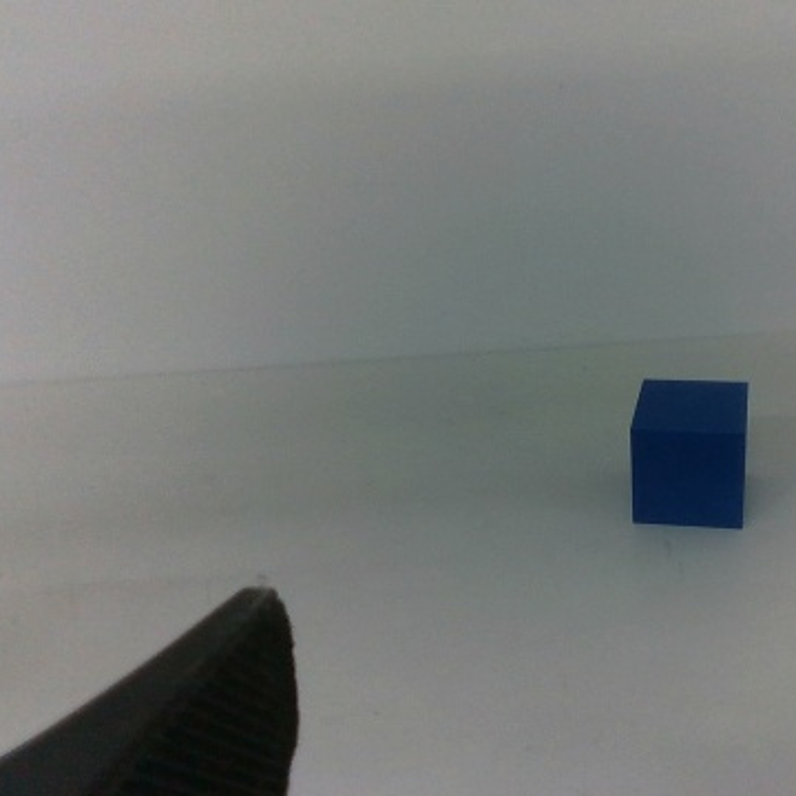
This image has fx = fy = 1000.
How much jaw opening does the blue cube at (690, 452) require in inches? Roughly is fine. I'd put it at 2 in.
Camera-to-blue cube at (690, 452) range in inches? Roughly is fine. It's about 17 in away.
